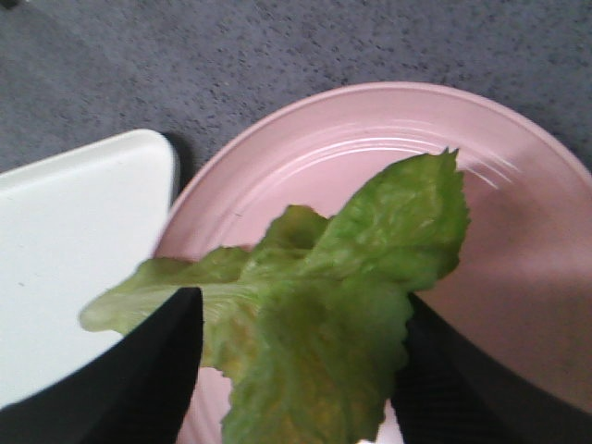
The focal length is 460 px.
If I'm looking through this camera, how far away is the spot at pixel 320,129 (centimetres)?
21.9 cm.

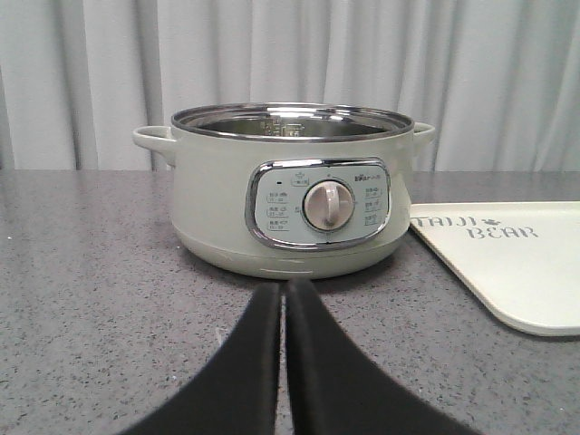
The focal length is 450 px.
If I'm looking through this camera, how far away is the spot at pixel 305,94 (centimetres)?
77.0 cm.

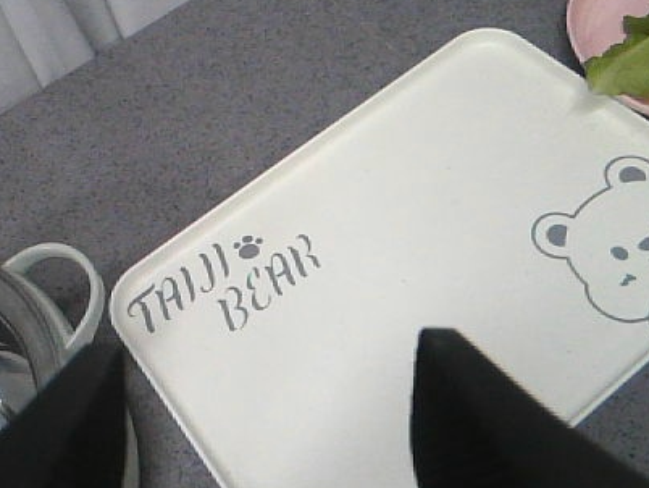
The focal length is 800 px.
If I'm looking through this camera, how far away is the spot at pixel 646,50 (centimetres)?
59.6 cm.

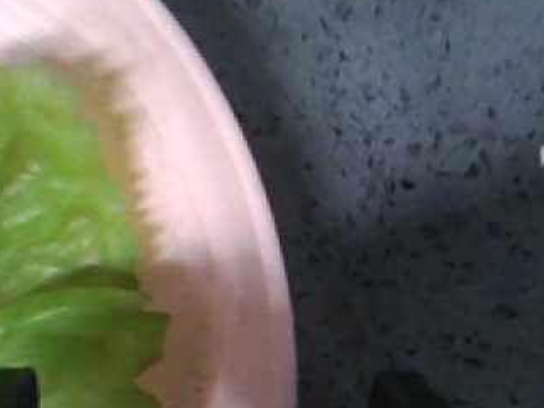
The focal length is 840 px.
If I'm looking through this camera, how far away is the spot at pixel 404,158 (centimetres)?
15.5 cm.

